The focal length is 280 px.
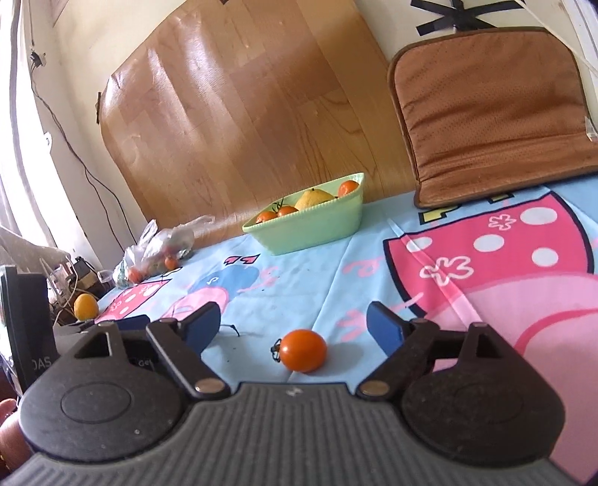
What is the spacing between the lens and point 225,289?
1.159 ft

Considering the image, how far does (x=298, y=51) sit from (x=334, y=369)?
458mm

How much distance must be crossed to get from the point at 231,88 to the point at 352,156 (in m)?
0.26

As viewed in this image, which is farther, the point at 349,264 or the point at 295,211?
the point at 295,211

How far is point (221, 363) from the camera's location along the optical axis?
211mm

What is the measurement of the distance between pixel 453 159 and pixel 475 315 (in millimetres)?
333

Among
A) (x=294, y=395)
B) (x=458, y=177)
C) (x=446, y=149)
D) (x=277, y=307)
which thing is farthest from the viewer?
(x=446, y=149)

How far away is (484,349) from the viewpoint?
7.0 cm

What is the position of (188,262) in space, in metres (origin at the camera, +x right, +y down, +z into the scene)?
(-0.224, 0.049, 0.575)

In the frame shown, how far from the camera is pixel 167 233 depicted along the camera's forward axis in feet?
1.94

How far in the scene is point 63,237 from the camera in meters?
0.82

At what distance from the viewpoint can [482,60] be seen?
0.939 feet

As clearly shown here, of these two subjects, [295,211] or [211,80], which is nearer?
[295,211]

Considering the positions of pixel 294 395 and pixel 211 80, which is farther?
pixel 211 80

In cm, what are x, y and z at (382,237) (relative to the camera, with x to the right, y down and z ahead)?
(10.0, -0.2, 29.9)

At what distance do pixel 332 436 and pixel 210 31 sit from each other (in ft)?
2.03

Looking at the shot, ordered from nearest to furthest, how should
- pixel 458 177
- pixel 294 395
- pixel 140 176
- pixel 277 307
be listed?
1. pixel 294 395
2. pixel 277 307
3. pixel 458 177
4. pixel 140 176

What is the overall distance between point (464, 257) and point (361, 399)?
0.19 meters

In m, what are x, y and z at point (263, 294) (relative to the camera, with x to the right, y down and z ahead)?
(-0.030, 0.059, 0.297)

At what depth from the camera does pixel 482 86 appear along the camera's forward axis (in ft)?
1.01

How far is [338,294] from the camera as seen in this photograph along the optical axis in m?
0.24

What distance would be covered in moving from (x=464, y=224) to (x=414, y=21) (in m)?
0.35

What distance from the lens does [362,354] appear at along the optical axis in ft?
0.53
